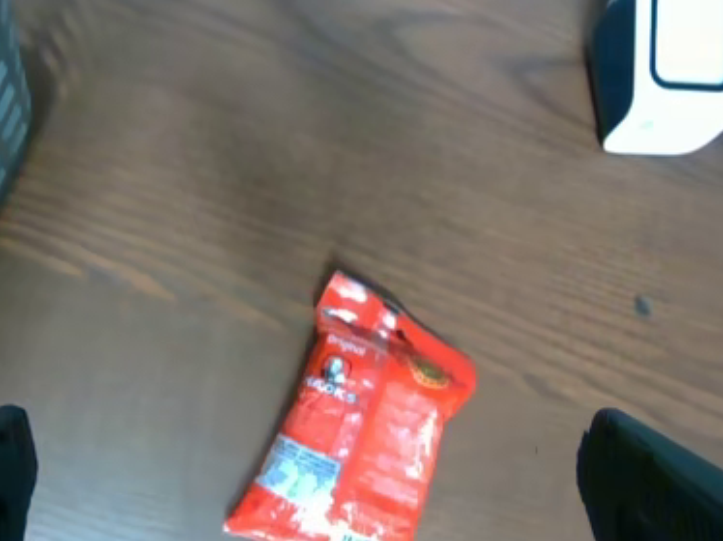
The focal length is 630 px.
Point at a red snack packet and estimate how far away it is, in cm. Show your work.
Location: (329, 507)
Edge pixels: (292, 405), (434, 465)
Size in the image = sqrt((434 - 292)^2 + (465 - 405)^2) = 154 px
True size: about 9.3 cm
Distance from the camera = focal length * true size / size in the image = 630 * 9.3 / 154 = 38.0 cm
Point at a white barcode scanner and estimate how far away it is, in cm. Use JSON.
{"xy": [669, 29], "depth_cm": 44.6}
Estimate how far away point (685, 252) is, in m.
0.483
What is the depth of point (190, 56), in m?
0.467
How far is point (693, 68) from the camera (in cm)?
44.9
